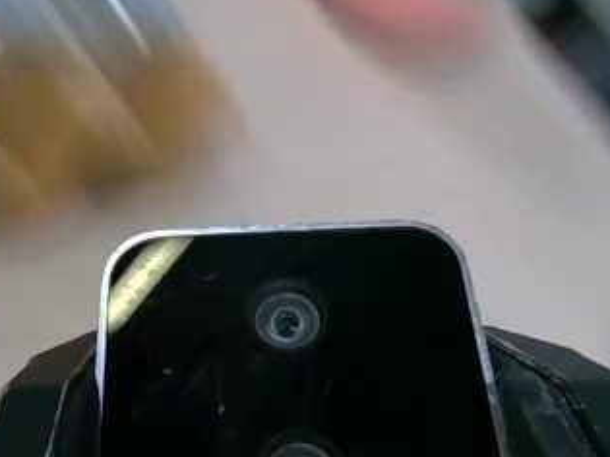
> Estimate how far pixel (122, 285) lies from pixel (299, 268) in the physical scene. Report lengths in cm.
2.0 cm
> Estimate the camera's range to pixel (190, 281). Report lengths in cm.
8.6 cm
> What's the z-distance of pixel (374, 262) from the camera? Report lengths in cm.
8.9 cm
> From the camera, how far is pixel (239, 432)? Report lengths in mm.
77 mm
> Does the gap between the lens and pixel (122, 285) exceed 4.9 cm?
yep
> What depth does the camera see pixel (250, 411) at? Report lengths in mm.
78 mm
